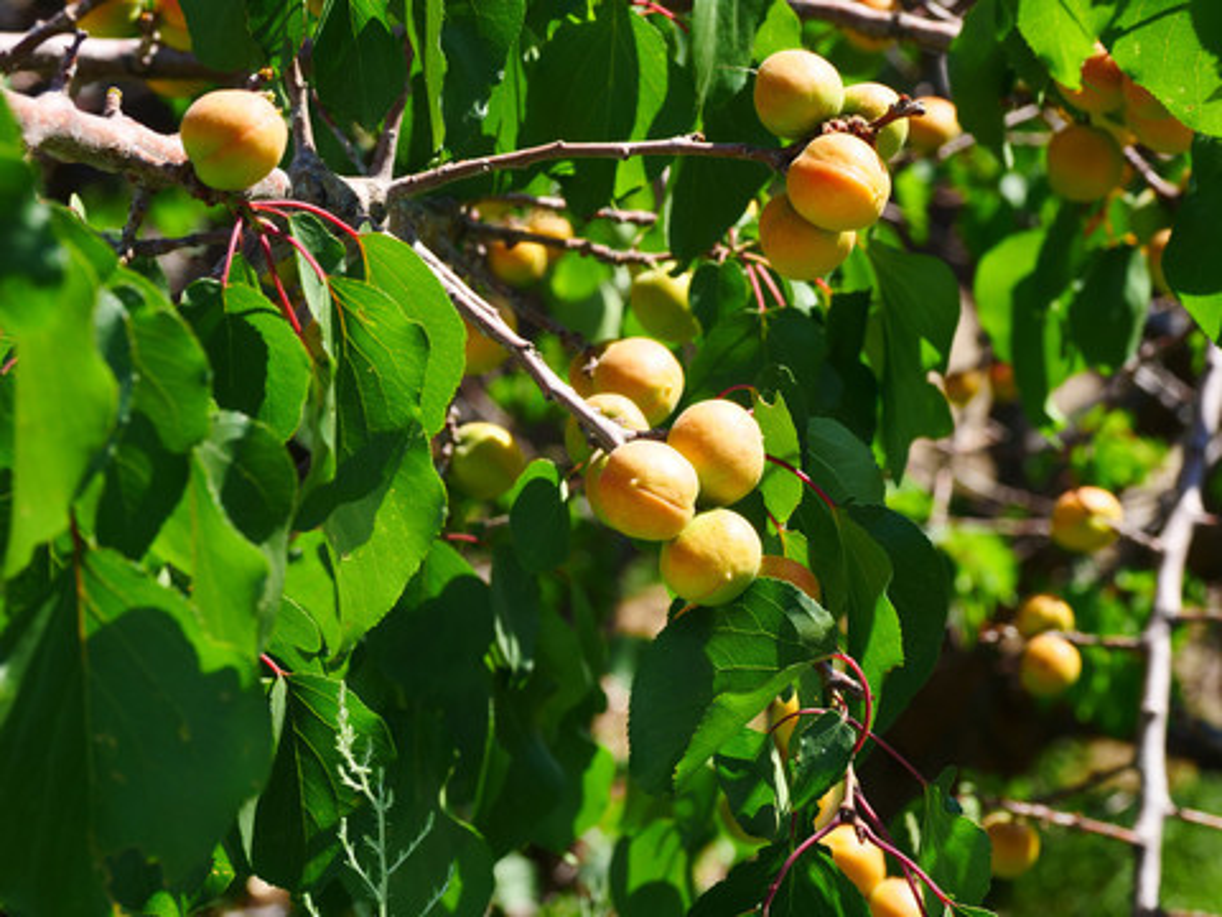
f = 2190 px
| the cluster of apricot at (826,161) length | 79 mm |
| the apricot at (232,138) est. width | 34 mm |
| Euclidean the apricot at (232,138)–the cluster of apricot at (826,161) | 210 mm |
